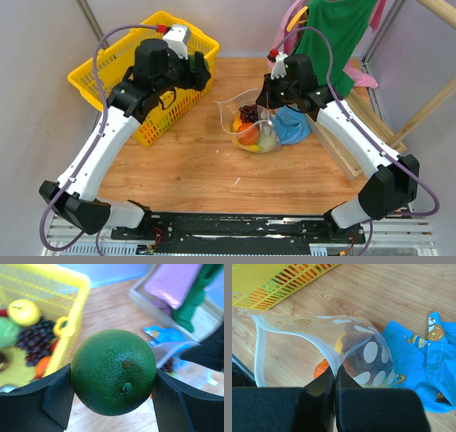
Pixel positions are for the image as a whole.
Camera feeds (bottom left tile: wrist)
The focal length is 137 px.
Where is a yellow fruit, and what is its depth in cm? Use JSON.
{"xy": [23, 312], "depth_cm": 39.8}
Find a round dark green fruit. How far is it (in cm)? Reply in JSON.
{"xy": [113, 370], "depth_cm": 9.8}
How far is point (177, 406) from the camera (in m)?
0.08
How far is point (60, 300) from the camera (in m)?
0.39
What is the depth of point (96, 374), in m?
0.10
